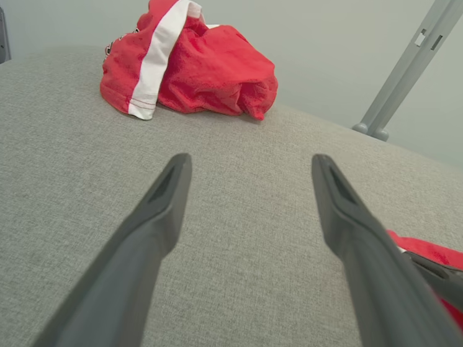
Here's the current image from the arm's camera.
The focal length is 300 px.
How wide must the gripper open to fit around the garment seen at (185,64)? (in centimeters) A rough figure will do. Number only.
12
How big is the garment seen at (185,64) along its longest side? (in centimeters) A rough figure will do. Number only.
18
please estimate depth for the garment seen at (185,64)
(in centimeters) A rough figure will do. Number only.
32
